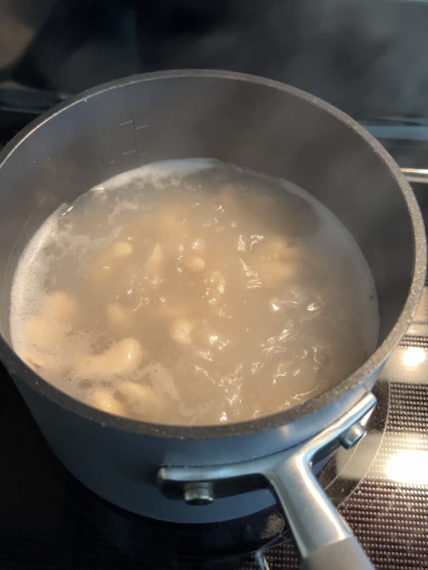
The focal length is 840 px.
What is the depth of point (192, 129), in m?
0.413
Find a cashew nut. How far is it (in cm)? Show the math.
Location: (112, 359)
Edge pixels: (76, 372), (141, 349)
Apparent size = √((141 − 76)² + (372 − 349)²) = 69 px
True size ≈ 2.9 cm
Depth = focal length × true size / apparent size = 840 × 2.9 / 69 = 35.3 cm
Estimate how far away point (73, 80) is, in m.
0.423
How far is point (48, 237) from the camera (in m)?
0.403
